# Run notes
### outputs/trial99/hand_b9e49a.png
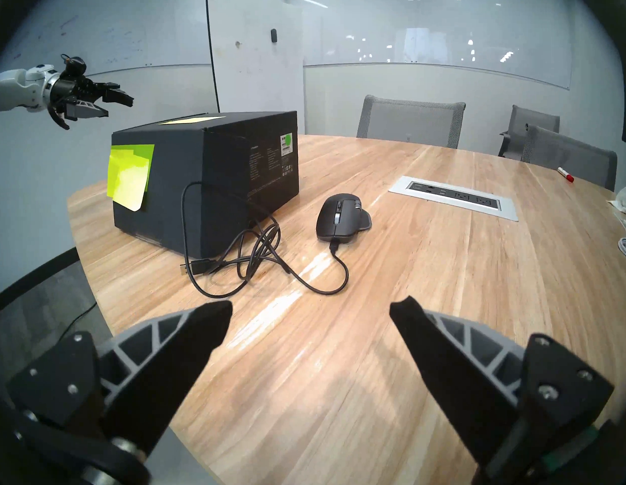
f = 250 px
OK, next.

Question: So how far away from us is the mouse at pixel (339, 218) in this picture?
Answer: Maybe 0.33 m.

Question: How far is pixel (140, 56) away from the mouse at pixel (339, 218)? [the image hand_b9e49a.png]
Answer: About 2.25 m.

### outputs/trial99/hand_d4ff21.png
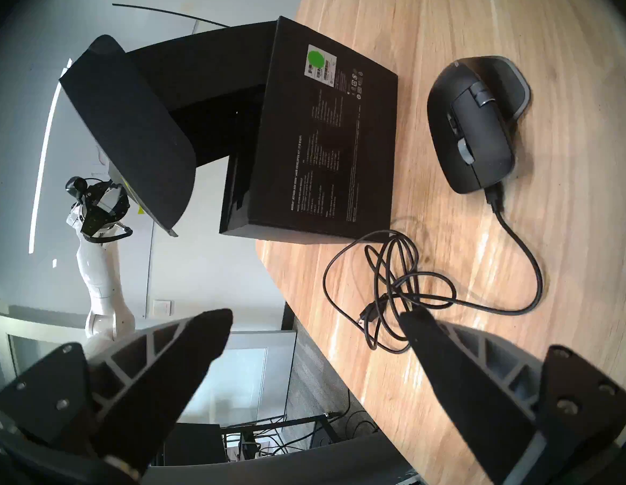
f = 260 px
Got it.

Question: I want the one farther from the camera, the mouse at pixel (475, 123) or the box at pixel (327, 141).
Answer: The box lies farther out.

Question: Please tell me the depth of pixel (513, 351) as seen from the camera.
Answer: Pixel (513, 351) sits about 0.06 m away.

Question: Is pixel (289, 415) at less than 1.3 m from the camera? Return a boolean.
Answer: false

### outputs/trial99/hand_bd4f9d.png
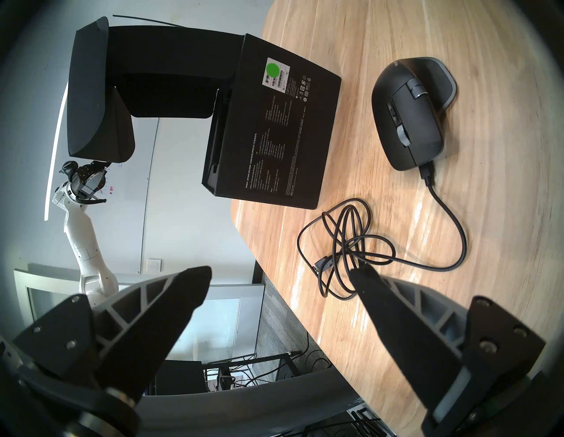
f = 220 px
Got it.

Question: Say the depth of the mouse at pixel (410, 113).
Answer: 0.16 m from the camera.

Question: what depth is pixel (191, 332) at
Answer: Looks like 2.08 m.

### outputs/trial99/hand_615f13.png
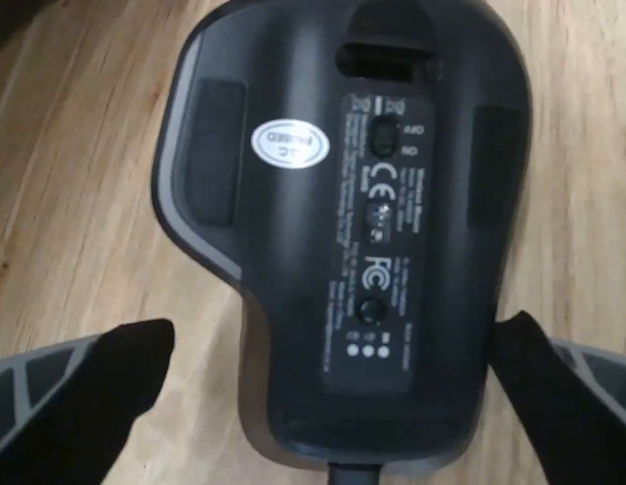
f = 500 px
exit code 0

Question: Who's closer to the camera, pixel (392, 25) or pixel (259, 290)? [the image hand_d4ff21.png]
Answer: Pixel (392, 25) is the nearer one.

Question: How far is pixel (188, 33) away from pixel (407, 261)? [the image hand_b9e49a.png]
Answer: Close to 2.57 m.

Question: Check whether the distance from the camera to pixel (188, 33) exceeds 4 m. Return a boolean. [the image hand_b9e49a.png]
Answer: false

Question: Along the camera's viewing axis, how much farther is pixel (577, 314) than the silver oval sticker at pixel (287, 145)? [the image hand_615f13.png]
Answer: Roughly 0.03 m.

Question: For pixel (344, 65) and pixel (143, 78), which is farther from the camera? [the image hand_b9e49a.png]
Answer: That would be pixel (344, 65).

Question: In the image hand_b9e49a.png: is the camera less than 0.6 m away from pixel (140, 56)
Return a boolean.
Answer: false

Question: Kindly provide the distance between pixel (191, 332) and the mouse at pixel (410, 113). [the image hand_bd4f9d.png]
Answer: Looks like 2.56 m.

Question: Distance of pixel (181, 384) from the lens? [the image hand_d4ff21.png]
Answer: Close to 0.08 m.

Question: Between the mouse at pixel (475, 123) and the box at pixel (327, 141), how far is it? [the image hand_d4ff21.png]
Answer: 0.14 m or so.

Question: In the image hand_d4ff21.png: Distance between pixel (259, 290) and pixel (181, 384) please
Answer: I'd say 2.22 m.

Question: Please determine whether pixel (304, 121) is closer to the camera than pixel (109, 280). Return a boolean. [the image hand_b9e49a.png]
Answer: false

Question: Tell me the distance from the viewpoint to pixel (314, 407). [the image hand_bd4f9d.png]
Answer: Somewhere near 0.41 m.

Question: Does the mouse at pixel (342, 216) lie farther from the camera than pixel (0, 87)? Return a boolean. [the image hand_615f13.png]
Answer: false

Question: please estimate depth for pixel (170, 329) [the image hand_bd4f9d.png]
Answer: It's about 0.07 m away.

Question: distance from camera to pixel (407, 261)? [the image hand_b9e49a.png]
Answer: I'd say 0.30 m.

